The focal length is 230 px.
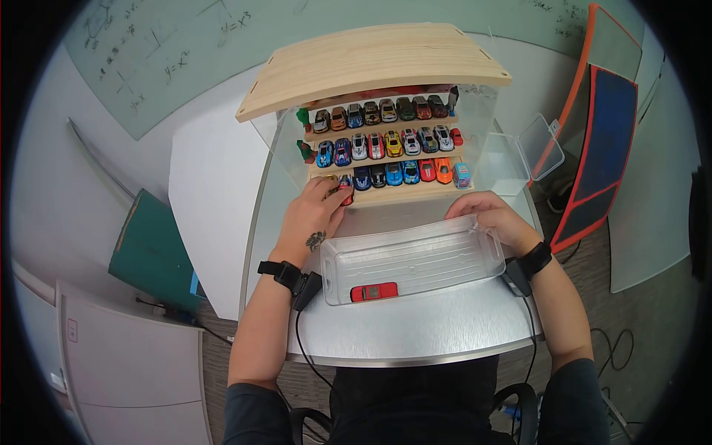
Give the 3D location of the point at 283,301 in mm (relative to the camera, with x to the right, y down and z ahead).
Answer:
(-121, 122, 334)

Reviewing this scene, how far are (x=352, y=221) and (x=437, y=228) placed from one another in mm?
154

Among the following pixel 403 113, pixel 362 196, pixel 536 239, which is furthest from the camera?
pixel 362 196

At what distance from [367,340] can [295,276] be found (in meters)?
0.152

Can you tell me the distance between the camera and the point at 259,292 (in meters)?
0.321

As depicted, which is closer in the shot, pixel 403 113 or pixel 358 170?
pixel 403 113

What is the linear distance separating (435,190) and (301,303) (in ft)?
1.012

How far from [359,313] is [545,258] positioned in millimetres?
311

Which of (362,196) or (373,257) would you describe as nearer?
(373,257)

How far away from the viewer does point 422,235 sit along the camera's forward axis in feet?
1.241

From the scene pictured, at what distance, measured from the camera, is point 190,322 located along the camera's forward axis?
1.079 m

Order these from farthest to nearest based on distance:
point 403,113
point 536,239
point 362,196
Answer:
point 362,196, point 403,113, point 536,239

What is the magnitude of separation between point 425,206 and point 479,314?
21.4 cm

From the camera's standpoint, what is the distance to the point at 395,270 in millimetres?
365

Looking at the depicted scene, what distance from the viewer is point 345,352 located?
0.324 metres

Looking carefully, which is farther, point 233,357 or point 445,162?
point 445,162

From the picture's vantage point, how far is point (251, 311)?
0.308 meters

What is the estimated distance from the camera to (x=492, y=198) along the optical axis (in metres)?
0.306

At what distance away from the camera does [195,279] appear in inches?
38.50

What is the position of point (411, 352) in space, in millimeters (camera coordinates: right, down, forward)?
(81, 199, 307)

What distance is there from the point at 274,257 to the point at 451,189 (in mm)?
332

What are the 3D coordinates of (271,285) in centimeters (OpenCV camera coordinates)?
(-13.6, 9.6, 32.8)

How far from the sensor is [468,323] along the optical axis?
30.7 cm
